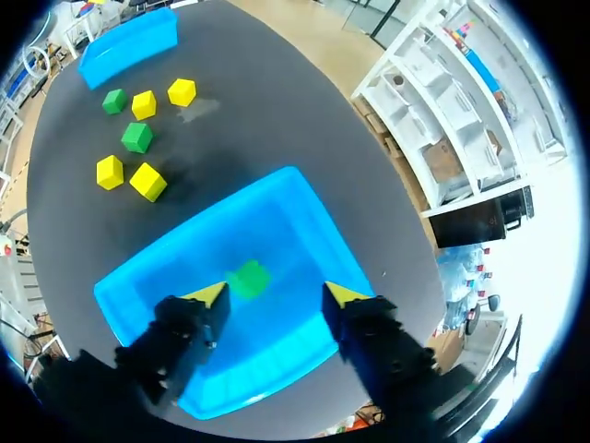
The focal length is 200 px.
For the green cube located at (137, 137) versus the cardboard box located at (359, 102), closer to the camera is the green cube.
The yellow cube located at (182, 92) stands 1.2 inches high.
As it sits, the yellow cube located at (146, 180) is 1.2 inches tall.
